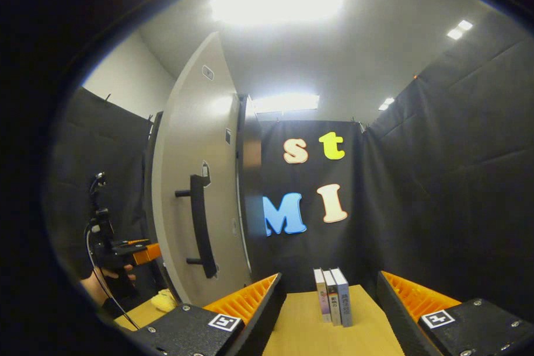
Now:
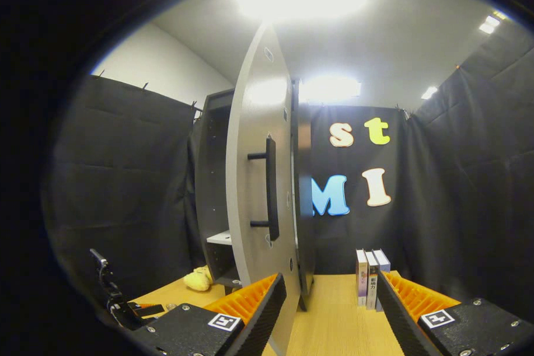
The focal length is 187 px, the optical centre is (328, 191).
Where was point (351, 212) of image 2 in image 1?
[308, 230]
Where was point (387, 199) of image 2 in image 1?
[344, 215]
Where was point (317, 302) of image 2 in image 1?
[283, 320]
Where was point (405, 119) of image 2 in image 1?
[360, 133]
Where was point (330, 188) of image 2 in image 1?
[285, 206]
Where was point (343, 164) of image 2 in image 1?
[297, 181]
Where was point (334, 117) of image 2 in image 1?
[288, 133]
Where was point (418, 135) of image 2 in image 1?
[373, 148]
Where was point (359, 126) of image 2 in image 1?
[313, 142]
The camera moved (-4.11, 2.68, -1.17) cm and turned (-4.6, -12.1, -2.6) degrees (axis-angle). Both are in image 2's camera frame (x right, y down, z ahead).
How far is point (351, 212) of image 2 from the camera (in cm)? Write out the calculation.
Same point in image 1: (308, 230)
Lens distortion: too large to triangulate
Depth by eye ~ 119.0 cm
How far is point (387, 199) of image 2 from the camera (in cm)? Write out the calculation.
Same point in image 1: (344, 215)
Lens distortion: small
Corrected for the turn = (344, 215) rotated by (4.6, 12.1, 2.6) degrees = (384, 202)
Shift in x = 384 - 387 = -3 px, too small to triangulate
Depth by eye ~ 119.4 cm
